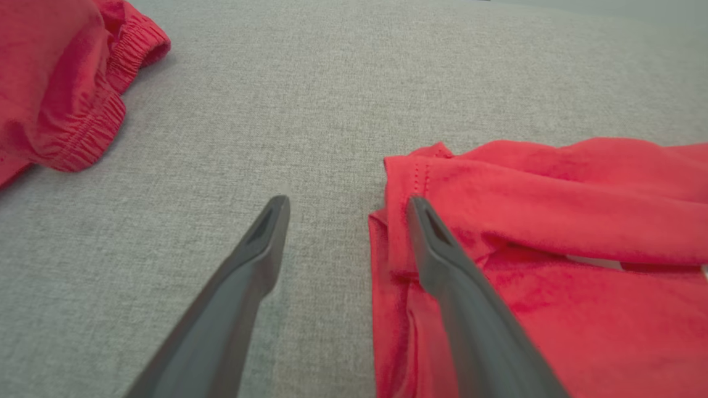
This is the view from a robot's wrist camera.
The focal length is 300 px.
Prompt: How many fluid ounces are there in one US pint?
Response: 16 fluid ounces

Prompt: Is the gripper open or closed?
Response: The gripper is open.

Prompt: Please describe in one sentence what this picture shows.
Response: The picture shows a gripper's two dark fingers above a grey, fabric-like surface, with red cloth items lying at the upper left and on the right.

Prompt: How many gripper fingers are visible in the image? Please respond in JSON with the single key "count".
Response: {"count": 2}

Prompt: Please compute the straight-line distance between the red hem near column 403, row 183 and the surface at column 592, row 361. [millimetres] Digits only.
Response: 90

